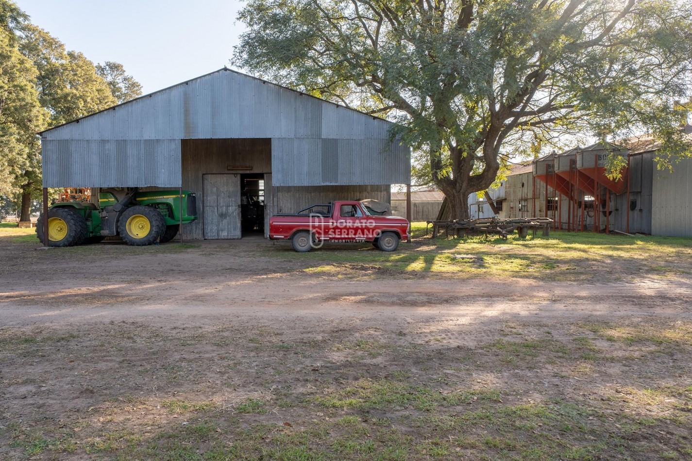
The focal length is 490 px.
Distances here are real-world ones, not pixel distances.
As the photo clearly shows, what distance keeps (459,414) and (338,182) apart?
603 inches

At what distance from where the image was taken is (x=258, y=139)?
73.5ft

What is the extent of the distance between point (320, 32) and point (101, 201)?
11.2 meters

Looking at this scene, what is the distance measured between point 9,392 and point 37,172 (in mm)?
38037

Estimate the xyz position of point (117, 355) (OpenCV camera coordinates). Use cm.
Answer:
(-246, 134, 522)

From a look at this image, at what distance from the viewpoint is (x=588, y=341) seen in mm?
5793

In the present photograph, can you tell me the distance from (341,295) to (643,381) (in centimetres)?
507

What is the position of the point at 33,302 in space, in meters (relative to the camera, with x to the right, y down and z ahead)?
(-5.12, 1.18, 7.96)

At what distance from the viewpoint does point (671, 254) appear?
50.7ft

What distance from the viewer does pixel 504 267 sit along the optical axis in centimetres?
1249

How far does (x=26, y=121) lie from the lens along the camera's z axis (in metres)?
32.2

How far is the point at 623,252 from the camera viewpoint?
1614 centimetres

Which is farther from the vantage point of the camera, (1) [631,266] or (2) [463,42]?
(2) [463,42]

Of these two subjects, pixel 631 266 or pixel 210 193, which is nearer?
pixel 631 266

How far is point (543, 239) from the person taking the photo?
21141 millimetres

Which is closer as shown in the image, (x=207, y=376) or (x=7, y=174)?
(x=207, y=376)

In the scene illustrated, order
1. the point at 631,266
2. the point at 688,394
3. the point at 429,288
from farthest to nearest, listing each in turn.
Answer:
the point at 631,266 → the point at 429,288 → the point at 688,394

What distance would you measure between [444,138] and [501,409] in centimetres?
1485

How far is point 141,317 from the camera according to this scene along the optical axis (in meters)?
6.95

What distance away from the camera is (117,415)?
3.82 meters

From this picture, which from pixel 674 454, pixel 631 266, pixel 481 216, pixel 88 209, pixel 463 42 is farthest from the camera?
pixel 481 216

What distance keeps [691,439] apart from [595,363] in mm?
1592

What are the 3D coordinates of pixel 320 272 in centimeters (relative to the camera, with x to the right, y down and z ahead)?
(-60, 101, 1153)
